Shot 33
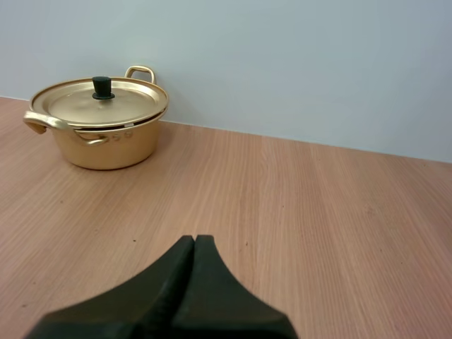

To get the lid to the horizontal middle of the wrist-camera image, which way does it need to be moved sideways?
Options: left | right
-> right
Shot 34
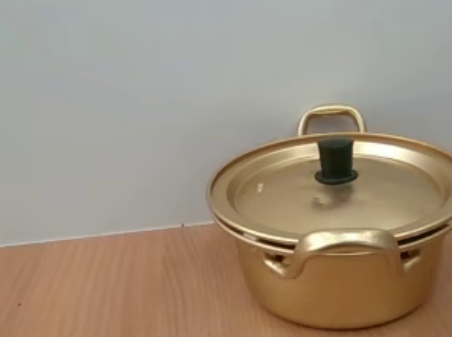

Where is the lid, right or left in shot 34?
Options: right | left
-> right
